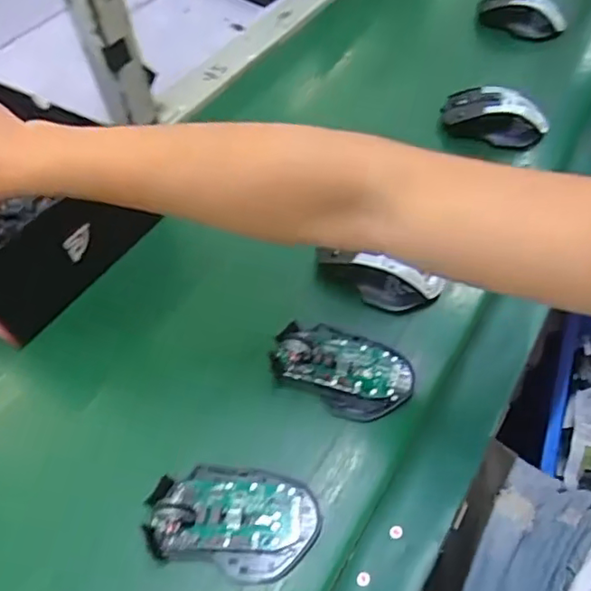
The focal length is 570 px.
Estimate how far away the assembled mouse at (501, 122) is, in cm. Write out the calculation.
Opposite edges: (443, 104), (548, 130)
Real size ≈ 12.2 cm
Size in pixels = √((548 - 443)² + (130 - 104)²) = 108 px
Distance from the camera = focal length · real size / size in pixels = 570 · 12.2 / 108 = 64.4 cm
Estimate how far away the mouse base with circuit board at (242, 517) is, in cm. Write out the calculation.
Opposite edges: (147, 497), (313, 543)
Real size ≈ 11.9 cm
Size in pixels = √((313 - 147)² + (543 - 497)²) = 172 px
Distance from the camera = focal length · real size / size in pixels = 570 · 11.9 / 172 = 39.4 cm
